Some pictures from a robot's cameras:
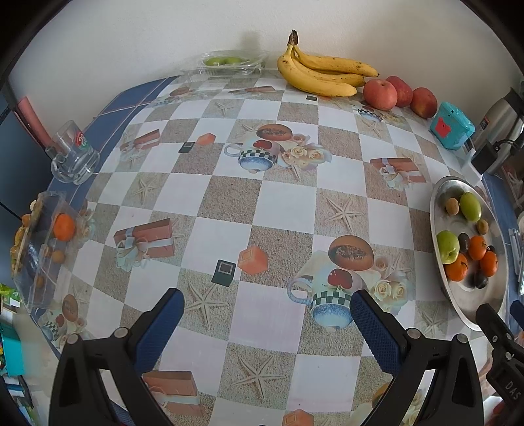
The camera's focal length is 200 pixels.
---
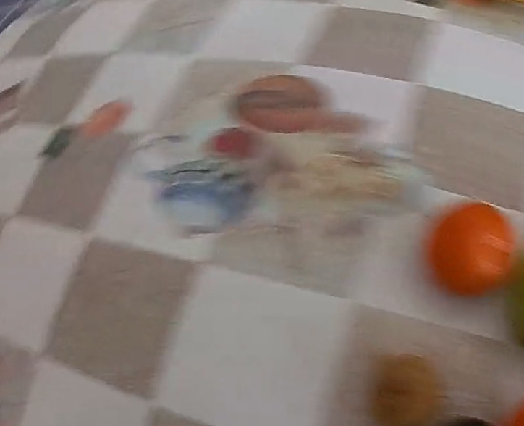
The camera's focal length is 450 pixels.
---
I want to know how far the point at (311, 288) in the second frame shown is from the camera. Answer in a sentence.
The point at (311, 288) in the second frame shown appears at a camera distance of 17.3 centimetres.
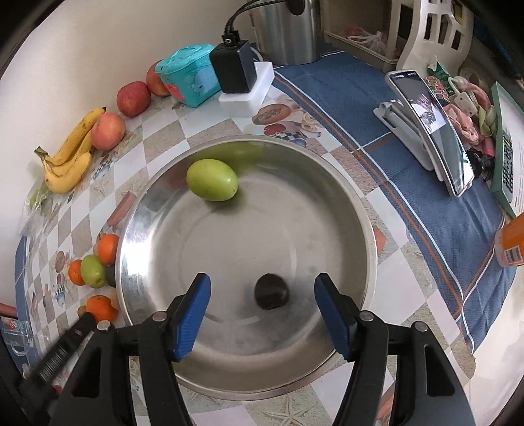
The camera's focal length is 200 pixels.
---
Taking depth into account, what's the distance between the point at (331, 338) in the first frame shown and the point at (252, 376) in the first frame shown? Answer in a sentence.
The actual distance between the point at (331, 338) in the first frame shown and the point at (252, 376) in the first frame shown is close to 8.3 centimetres.
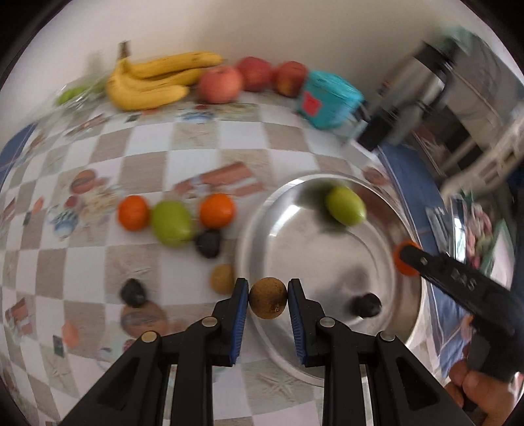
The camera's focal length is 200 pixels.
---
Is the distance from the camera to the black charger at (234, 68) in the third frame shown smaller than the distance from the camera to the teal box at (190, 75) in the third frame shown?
Yes
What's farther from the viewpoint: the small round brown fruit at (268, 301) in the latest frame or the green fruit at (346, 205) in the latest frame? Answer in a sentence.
Checking the small round brown fruit at (268, 301) in the latest frame against the green fruit at (346, 205) in the latest frame, the farther from the camera turns out to be the green fruit.
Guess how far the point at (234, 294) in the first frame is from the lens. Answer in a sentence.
From where the picture was taken, the point at (234, 294) in the first frame is about 18.5 centimetres away.
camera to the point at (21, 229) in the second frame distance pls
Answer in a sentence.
From where the picture was taken, the point at (21, 229) in the second frame is about 22.5 centimetres away.
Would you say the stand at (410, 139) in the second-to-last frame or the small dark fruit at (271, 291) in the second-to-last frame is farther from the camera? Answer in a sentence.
Between the stand at (410, 139) in the second-to-last frame and the small dark fruit at (271, 291) in the second-to-last frame, the greater distance from the camera belongs to the stand.
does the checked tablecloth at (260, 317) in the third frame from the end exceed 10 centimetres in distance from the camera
Yes
